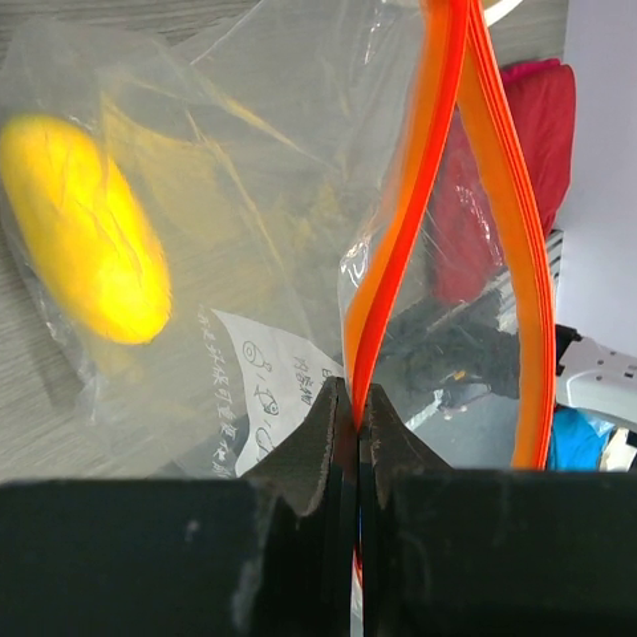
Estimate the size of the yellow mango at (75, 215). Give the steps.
True span ~ 11.8 cm
Edges: (23, 115), (142, 342)
Apparent span = sqrt((142 - 23)**2 + (342 - 115)**2) = 256 px
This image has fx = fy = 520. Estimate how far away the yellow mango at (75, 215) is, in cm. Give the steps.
Depth = focal length * true span / apparent span = 520 * 11.8 / 256 = 24.0 cm
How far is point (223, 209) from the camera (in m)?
0.353
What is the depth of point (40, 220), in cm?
23.0
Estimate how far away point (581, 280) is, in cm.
85.6
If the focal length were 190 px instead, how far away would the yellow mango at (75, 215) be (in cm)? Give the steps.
Depth = focal length * true span / apparent span = 190 * 11.8 / 256 = 8.8 cm
